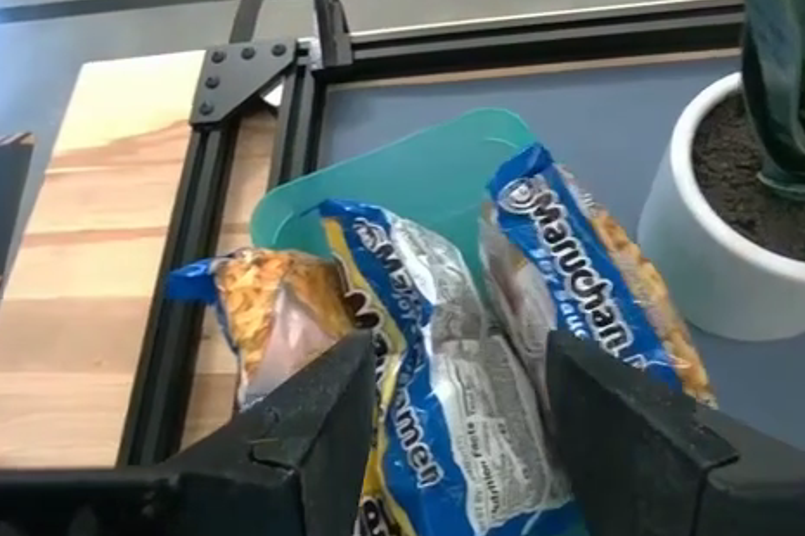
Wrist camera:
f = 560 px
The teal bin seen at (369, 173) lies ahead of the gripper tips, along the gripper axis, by 152 mm.
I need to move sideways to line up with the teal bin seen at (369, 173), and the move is 29 mm left.
